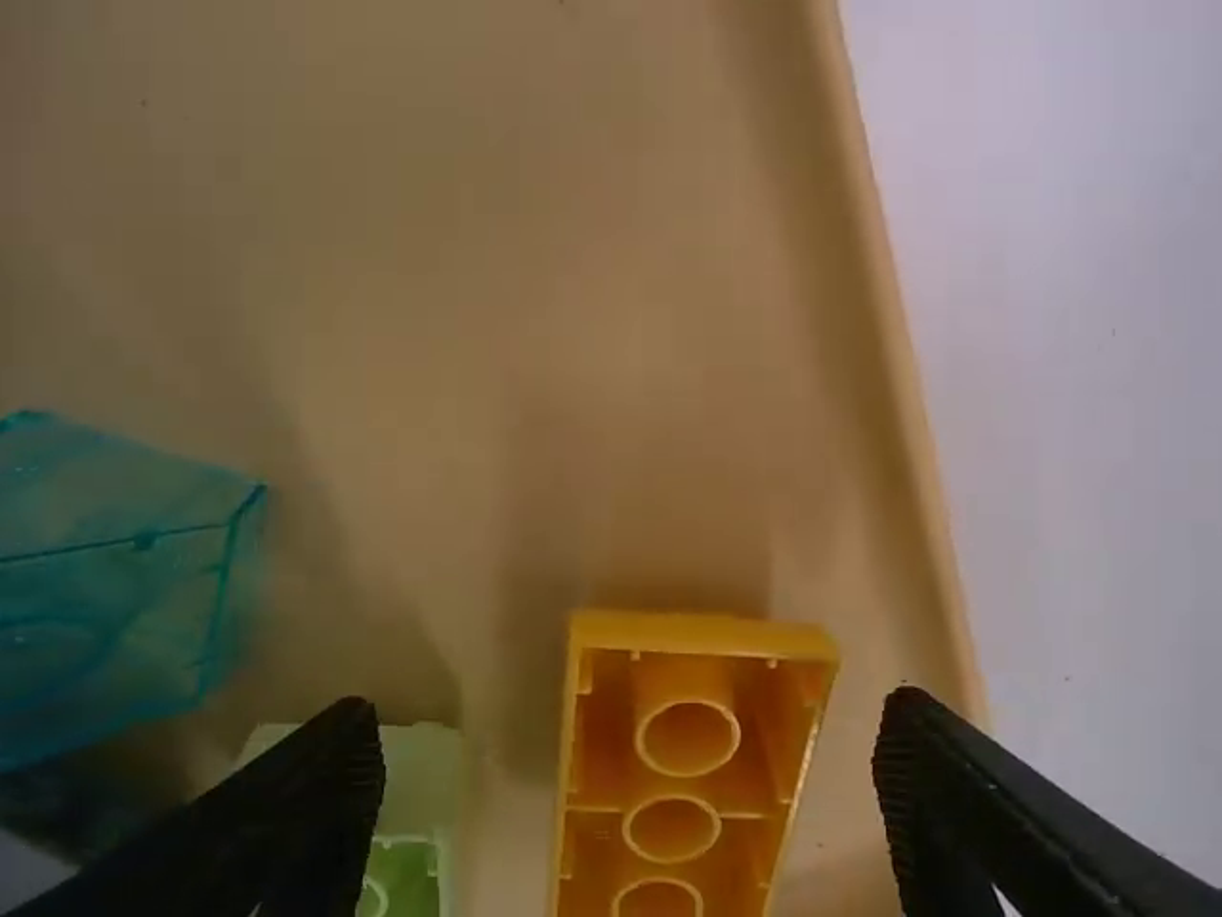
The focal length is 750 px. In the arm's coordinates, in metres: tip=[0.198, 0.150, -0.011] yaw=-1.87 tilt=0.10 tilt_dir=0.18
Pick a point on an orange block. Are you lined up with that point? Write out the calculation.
Orange block: pixel (678, 812)
Going straight down, the gripper lands at: (631, 736)
Offset right in the image ~ 0.006 m
Offset up in the image ~ -0.014 m
Image right, in the arm's axes = (cos(yaw), sin(yaw)) = (cos(-1.87), sin(-1.87)) = (-0.295, -0.956)
Image up, in the arm's axes = (-sin(yaw), cos(yaw)) = (0.956, -0.295)
Move = offset right * image right + offset up * image up = 0.006 * (-0.295, -0.956) + (-0.014) * (0.956, -0.295) = (-0.015, -0.002) m
Goal = tip + move = (0.198, 0.150) + (-0.015, -0.002) = (0.183, 0.148) m
Length of the move = sqrt((-0.015)**2 + (-0.002)**2) = 0.015 m
Lined up (within 0.02 m)? 0.015 < 0.02, so yes
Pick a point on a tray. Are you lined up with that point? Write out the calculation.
Tray: pixel (613, 342)
Going straight down, the gripper lands at: (631, 736)
Offset right in the image ~ -0.003 m
Offset up in the image ~ 0.047 m
Image right, in the arm's axes = (cos(yaw), sin(yaw)) = (cos(-1.87), sin(-1.87)) = (-0.295, -0.956)
Image up, in the arm's axes = (-sin(yaw), cos(yaw)) = (0.956, -0.295)
Move = offset right * image right + offset up * image up = -0.003 * (-0.295, -0.956) + 0.047 * (0.956, -0.295) = (0.046, -0.011) m
Goal = tip + move = (0.198, 0.150) + (0.046, -0.011) = (0.244, 0.139) m
Length of the move = sqrt(0.046**2 + (-0.011)**2) = 0.047 m
Lined up (within 0.02 m)? 0.047 >= 0.02, so no
